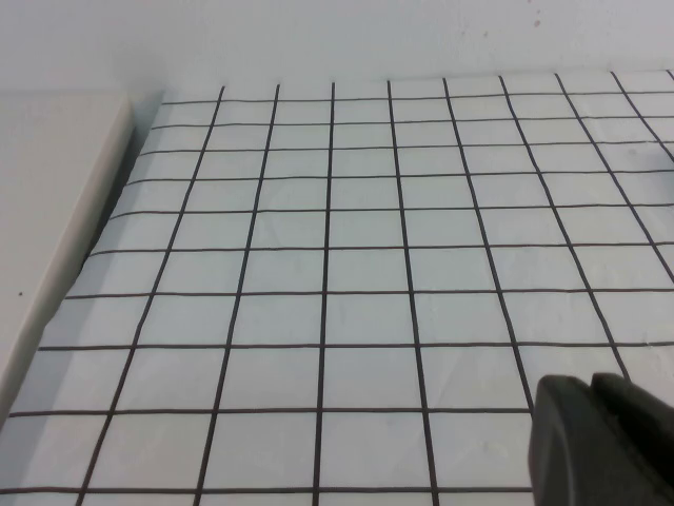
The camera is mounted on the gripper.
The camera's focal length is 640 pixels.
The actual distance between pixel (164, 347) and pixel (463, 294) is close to 0.165 meters.
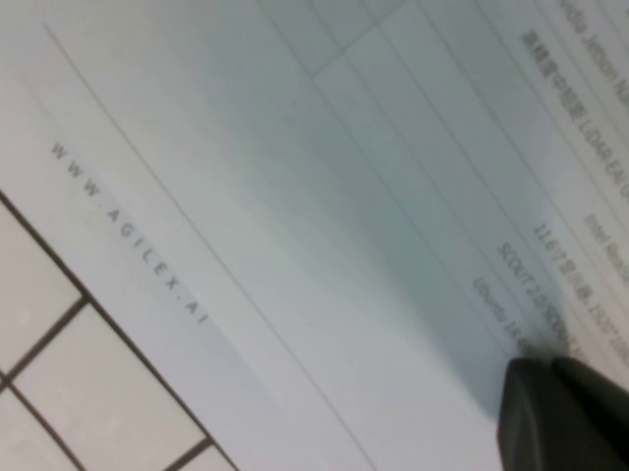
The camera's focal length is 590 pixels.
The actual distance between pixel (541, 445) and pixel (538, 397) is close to 0.014 meters.
